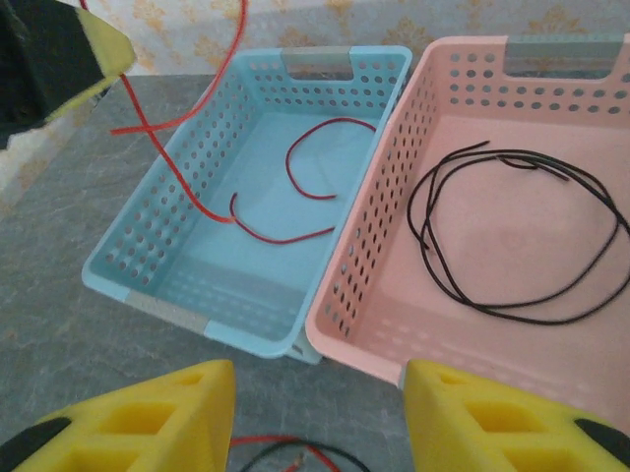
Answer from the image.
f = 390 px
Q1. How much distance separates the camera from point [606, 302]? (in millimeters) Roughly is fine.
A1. 263

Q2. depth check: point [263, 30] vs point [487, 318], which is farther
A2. point [263, 30]

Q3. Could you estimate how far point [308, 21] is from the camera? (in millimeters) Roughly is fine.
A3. 456

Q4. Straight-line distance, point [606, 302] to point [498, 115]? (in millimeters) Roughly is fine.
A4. 199

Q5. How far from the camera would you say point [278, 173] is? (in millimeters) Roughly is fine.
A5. 427

